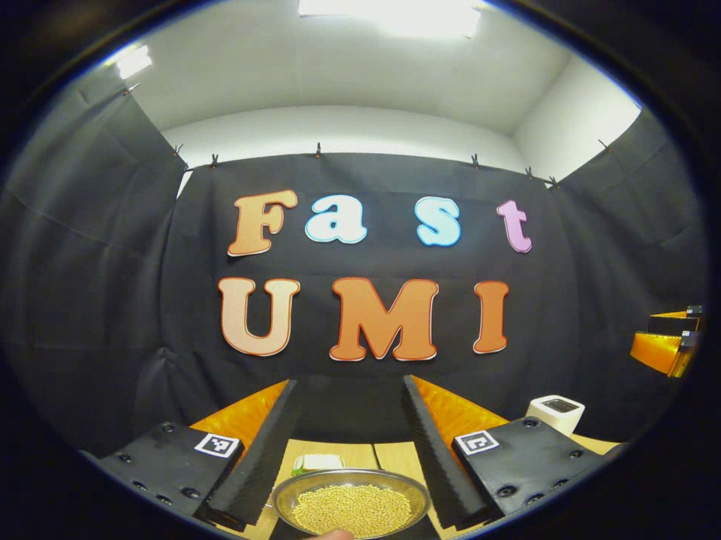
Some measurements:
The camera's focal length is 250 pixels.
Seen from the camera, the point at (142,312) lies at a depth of 0.577 m.
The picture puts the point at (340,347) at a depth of 0.747 m.
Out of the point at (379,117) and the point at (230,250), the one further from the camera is the point at (379,117).
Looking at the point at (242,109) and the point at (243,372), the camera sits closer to the point at (243,372).
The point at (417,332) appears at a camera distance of 0.760 m.
